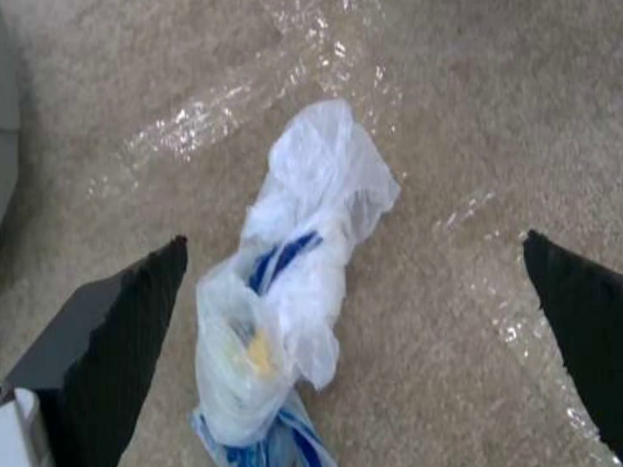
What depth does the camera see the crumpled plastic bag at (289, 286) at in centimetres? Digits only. 18.3
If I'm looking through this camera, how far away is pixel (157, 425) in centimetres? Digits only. 20.9
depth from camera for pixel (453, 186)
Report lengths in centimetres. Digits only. 24.2
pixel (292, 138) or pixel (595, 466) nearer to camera pixel (595, 466)
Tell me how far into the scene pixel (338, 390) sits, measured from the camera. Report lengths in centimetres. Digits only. 20.3
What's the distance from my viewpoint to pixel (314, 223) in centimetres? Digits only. 19.9
